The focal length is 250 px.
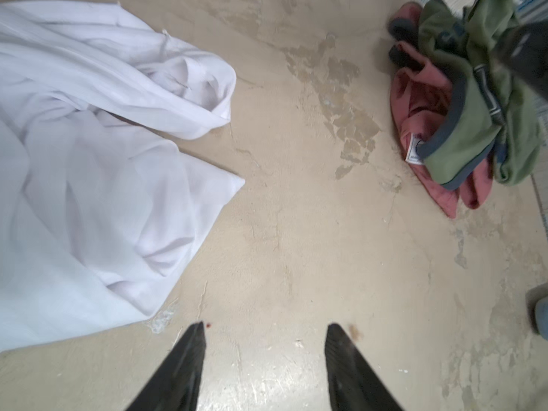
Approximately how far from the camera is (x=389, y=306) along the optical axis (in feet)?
1.052

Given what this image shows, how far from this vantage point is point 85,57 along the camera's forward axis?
0.174 m

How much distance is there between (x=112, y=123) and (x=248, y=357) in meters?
0.221

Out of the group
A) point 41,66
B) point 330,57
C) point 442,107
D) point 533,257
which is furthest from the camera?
point 533,257

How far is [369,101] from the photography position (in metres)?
0.367

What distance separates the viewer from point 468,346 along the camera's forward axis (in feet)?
1.229

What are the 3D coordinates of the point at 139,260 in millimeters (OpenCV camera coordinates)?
(-96, 36, 178)

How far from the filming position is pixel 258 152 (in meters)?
0.274

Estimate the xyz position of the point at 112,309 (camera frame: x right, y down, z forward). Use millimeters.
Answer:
(-112, 67, 174)

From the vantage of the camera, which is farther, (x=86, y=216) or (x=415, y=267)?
(x=415, y=267)

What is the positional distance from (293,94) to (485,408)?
0.473 meters

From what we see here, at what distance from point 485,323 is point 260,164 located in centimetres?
41.5

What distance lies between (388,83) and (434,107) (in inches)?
2.98

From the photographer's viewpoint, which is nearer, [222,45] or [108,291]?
[108,291]

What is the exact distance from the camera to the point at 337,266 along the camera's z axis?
0.969ft

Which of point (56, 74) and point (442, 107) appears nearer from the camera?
point (56, 74)

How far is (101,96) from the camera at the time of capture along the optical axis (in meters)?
0.171

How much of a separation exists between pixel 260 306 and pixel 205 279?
59 mm

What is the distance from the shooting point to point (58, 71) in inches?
6.08

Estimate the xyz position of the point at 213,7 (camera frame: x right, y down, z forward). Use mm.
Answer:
(-69, -212, 277)

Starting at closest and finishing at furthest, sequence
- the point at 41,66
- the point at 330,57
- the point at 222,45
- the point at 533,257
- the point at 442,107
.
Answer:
the point at 41,66 → the point at 222,45 → the point at 330,57 → the point at 442,107 → the point at 533,257

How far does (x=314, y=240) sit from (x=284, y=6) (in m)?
0.289

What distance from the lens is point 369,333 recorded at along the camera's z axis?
30.0cm
